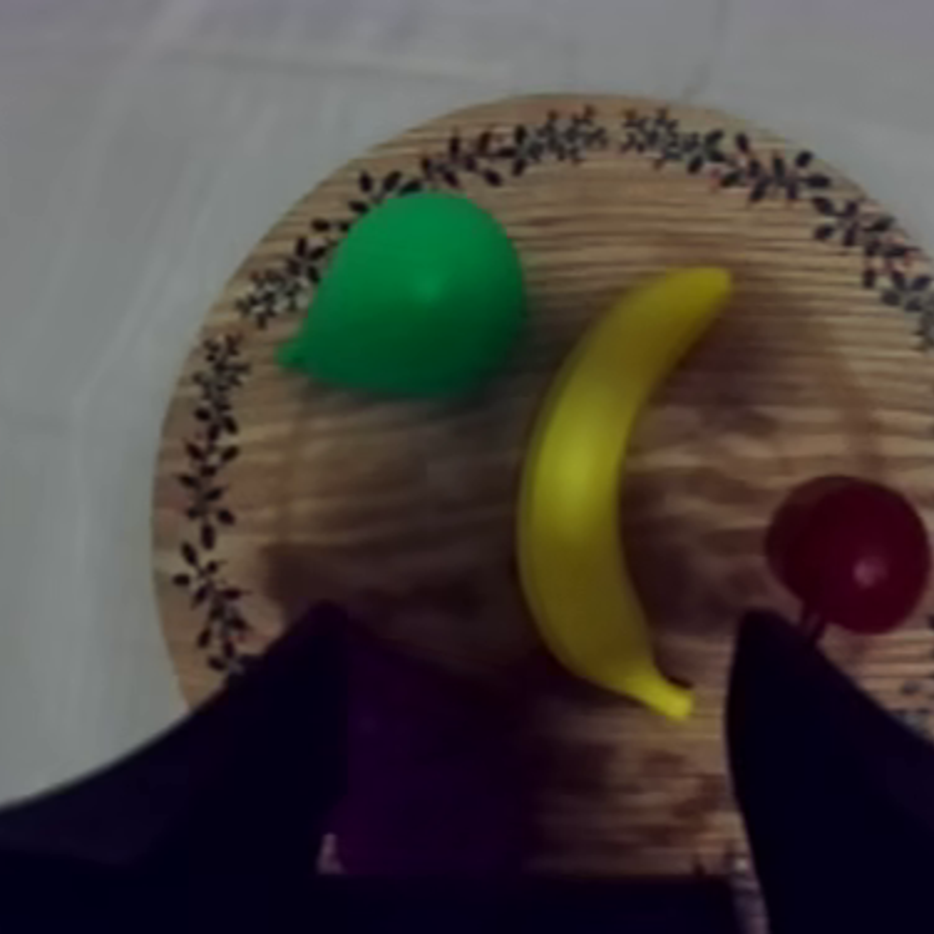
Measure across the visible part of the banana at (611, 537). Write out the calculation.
Actual span: about 12.7 cm
Edges: (599, 687), (632, 291)
Span in pixels = sqrt((632 - 599)^2 + (687 - 291)^2) = 397 px
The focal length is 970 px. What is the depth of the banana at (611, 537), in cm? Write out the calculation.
Distance = focal length * actual span / span in pixels = 970 * 12.7 / 397 = 31.0 cm
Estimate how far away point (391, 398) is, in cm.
33.6
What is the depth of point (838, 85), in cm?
33.8
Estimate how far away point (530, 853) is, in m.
0.315
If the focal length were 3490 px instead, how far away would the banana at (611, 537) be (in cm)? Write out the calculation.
Distance = focal length * actual span / span in pixels = 3490 * 12.7 / 397 = 111.6 cm
